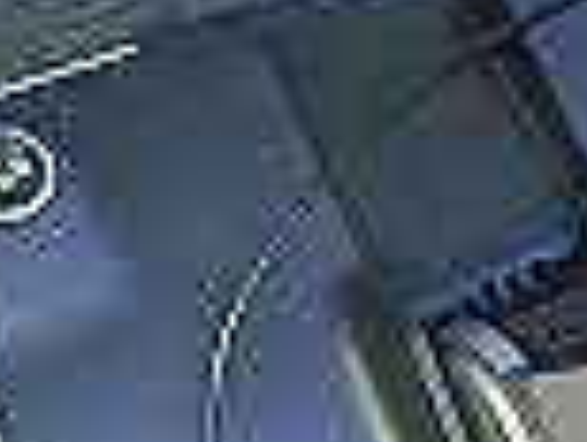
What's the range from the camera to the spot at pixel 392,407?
15.5 inches

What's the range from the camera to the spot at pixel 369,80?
20.6 inches

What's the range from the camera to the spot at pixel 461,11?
21.7 inches

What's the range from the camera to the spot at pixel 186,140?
17.6 inches

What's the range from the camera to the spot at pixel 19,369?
15.5 inches

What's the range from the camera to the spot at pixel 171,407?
15.6 inches

